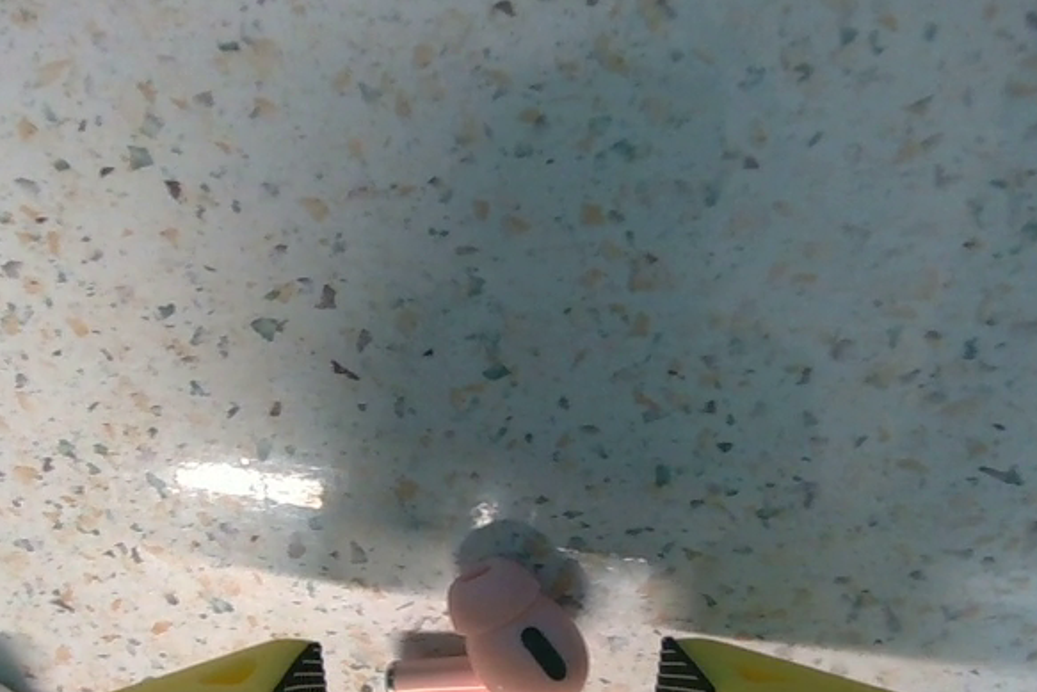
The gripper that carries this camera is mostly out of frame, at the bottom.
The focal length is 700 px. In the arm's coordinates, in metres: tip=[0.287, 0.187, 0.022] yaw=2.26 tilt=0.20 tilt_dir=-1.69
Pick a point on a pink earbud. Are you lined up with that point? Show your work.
Pink earbud: at (525, 653)
Spot straight below the gripper: (491, 666)
Gap right in the picture ≈ 0.005 m
Gap up in the picture ≈ 0.001 m
Picture right, in the arm's axes = (cos(yaw), sin(yaw)) = (cos(2.26), sin(2.26)) = (-0.636, 0.772)
Picture up, in the arm's axes = (-sin(yaw), cos(yaw)) = (-0.772, -0.636)
Move = gap right · picture right + gap up · picture up = 0.005 · (-0.636, 0.772) + 0.001 · (-0.772, -0.636) = (-0.004, 0.003) m
Goal = tip + move = (0.287, 0.187) + (-0.004, 0.003) = (0.283, 0.190) m
Distance to move = √((-0.004)² + 0.003²) = 0.005 m
Lined up (within 0.02 m)? 0.005 < 0.02, so yes
